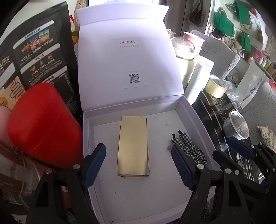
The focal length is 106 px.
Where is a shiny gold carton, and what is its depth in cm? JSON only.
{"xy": [132, 146], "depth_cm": 15.6}
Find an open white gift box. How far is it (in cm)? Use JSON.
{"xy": [195, 120], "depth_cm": 20.4}
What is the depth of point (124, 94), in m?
0.200
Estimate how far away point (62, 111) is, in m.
0.111
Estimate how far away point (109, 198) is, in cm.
14.6
